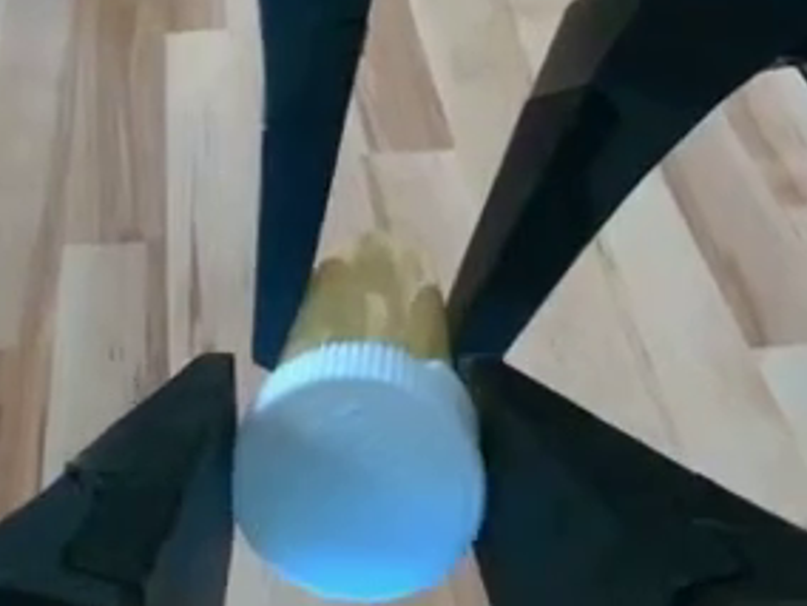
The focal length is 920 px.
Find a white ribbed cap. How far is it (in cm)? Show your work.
Location: (353, 476)
Edge pixels: (359, 342), (359, 601)
Span in the image = 601 - 342 = 259 px
Physical span ≈ 2.6 cm
Distance from the camera = focal length × physical span / span in the image = 920 × 2.6 / 259 = 9.2 cm
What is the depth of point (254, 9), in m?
0.500
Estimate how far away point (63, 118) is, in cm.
44.5
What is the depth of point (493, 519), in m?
0.093
